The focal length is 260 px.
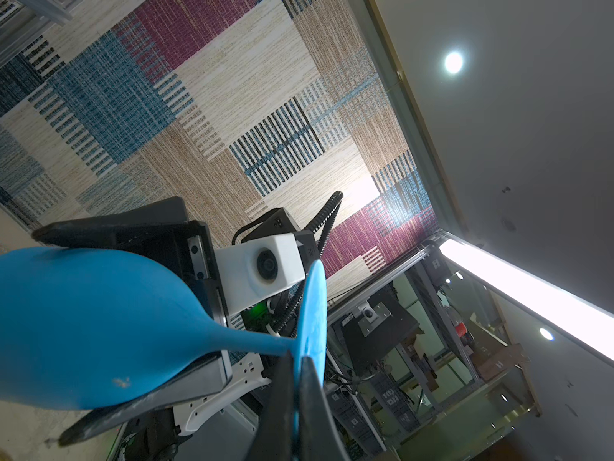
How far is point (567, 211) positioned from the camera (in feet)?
6.23

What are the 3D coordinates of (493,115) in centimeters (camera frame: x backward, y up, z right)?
(-195.3, 80.4, 138.7)

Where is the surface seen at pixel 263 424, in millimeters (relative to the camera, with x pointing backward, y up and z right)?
(-65, -45, -11)

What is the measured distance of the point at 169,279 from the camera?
13.8cm

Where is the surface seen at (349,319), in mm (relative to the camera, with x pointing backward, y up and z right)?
(-1019, -320, 161)

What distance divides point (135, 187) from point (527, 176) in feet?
8.32

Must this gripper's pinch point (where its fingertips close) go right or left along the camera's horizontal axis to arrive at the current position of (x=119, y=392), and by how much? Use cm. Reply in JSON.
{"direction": "left", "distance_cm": 8.1}

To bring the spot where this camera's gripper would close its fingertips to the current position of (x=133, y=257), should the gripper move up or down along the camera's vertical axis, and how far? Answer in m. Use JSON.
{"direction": "up", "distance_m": 0.034}

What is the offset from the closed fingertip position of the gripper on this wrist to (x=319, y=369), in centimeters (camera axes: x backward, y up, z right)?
(-3.1, -1.4, 1.0)

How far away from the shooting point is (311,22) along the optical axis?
0.62 metres

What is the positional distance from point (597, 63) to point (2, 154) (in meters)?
2.37

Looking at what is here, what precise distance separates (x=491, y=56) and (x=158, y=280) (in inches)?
91.07

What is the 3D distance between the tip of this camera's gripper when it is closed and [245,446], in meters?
1.04

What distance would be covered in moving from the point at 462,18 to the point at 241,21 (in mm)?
1847

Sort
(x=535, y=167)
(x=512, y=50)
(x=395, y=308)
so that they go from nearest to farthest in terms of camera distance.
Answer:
(x=395, y=308) < (x=512, y=50) < (x=535, y=167)

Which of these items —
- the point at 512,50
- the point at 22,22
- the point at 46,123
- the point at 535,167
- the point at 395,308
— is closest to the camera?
the point at 22,22

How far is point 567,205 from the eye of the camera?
6.167ft

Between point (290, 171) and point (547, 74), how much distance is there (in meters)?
1.77

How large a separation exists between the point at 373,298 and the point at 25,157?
1119mm

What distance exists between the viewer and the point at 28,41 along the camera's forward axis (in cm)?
53.0

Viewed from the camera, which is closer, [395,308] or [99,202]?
[99,202]

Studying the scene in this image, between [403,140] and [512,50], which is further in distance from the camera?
[512,50]

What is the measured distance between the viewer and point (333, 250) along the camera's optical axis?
0.84 m

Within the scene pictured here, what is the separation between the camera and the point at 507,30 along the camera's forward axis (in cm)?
154.4

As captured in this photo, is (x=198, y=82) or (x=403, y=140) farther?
(x=403, y=140)

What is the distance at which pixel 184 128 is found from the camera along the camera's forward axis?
646 millimetres

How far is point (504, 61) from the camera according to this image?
166.7 centimetres
